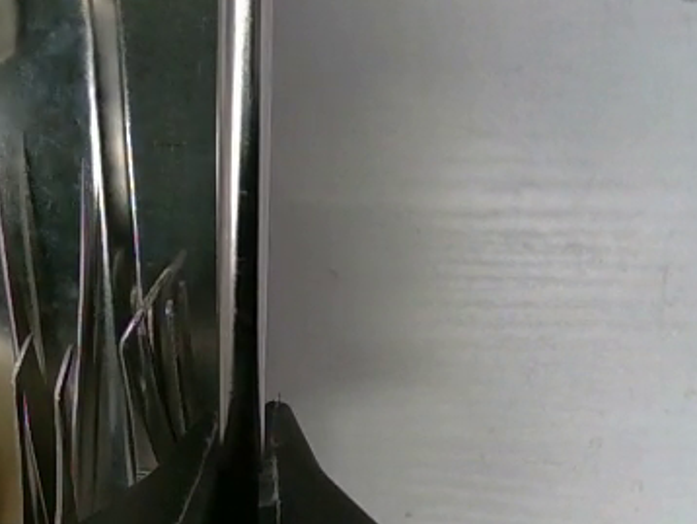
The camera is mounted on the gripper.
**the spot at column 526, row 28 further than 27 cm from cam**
nope

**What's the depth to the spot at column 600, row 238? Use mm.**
157 mm.

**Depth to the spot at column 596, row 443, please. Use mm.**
Looks like 174 mm.

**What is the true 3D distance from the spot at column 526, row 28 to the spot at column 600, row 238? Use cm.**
They're about 4.3 cm apart.

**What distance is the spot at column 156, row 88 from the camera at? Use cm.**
The spot at column 156, row 88 sits about 14.6 cm away.

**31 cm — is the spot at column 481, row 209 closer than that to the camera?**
yep

